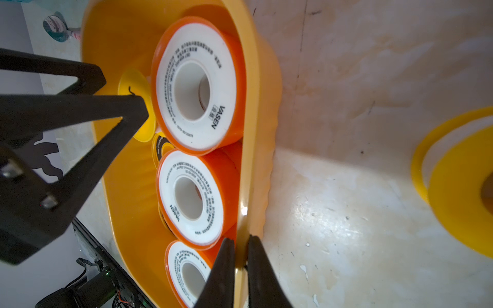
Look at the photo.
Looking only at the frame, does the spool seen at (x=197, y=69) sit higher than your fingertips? Yes.
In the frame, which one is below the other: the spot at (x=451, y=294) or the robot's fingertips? The spot at (x=451, y=294).
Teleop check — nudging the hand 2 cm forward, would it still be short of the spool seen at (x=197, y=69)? Yes.
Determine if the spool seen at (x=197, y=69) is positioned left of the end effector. Yes.
